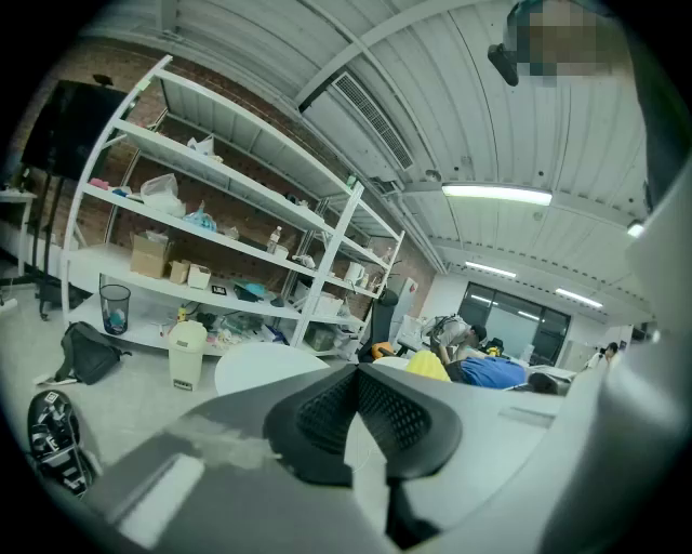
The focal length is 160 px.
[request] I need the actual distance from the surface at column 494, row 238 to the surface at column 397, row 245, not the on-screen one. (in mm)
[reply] 2258 millimetres
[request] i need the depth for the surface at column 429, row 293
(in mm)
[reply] 5251 millimetres
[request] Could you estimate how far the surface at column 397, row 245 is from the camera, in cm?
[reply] 215.3 centimetres
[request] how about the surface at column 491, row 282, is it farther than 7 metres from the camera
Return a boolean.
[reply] False
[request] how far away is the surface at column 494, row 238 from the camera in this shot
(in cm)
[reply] 255.0 centimetres
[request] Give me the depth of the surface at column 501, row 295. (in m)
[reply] 4.023 metres
